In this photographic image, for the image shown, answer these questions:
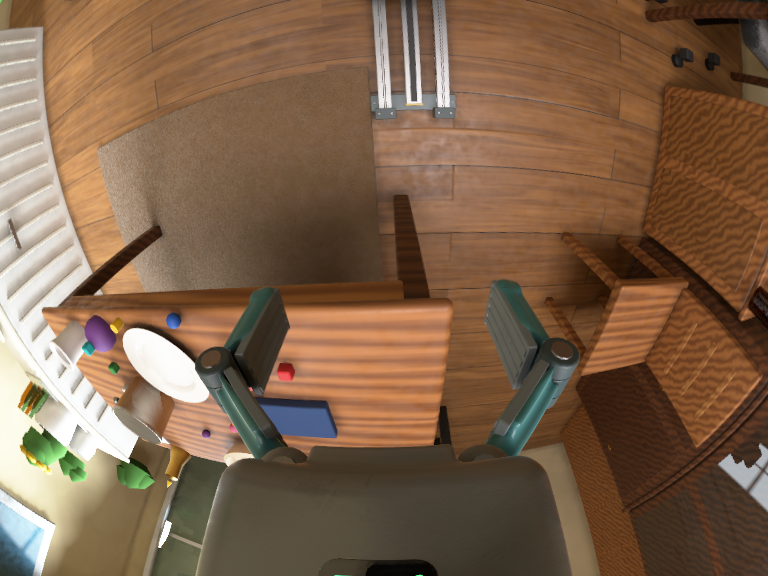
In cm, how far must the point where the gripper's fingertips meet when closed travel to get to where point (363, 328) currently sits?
35.7

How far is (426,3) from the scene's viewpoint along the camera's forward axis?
0.676 meters

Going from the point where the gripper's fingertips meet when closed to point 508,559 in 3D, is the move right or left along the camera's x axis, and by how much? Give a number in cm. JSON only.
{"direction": "right", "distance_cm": 2.0}

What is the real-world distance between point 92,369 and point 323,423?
87.7 centimetres

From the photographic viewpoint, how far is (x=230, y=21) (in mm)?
675

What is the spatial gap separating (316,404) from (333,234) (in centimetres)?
74.5

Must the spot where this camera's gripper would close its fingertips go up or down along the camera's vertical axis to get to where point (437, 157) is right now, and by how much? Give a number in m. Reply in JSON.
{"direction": "up", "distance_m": 0.488}

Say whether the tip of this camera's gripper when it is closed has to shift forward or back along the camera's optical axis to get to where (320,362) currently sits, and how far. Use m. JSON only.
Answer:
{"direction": "forward", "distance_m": 0.400}

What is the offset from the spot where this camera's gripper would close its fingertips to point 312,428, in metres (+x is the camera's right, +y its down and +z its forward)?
(-0.170, 0.326, 0.499)

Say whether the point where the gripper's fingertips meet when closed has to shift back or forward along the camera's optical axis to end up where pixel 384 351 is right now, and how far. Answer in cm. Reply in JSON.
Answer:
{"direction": "forward", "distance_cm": 38.0}

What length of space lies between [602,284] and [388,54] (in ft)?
4.888

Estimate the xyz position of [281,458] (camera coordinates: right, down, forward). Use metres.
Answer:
(-0.025, 0.042, 0.061)

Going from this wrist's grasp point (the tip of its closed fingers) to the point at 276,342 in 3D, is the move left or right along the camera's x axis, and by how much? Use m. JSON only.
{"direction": "left", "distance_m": 0.049}

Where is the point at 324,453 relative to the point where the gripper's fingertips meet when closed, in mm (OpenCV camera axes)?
(-14, 28, -80)

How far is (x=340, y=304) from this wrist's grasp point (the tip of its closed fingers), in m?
0.346

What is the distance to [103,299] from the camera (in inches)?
23.25

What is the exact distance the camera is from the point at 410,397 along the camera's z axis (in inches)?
23.43

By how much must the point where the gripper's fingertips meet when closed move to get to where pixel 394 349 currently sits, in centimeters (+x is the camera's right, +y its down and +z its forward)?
(1.8, 10.1, 37.7)

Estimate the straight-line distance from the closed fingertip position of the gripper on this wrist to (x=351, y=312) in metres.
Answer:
0.339

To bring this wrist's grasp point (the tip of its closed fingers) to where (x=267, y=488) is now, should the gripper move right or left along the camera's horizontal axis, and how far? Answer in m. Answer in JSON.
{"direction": "left", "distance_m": 0.023}
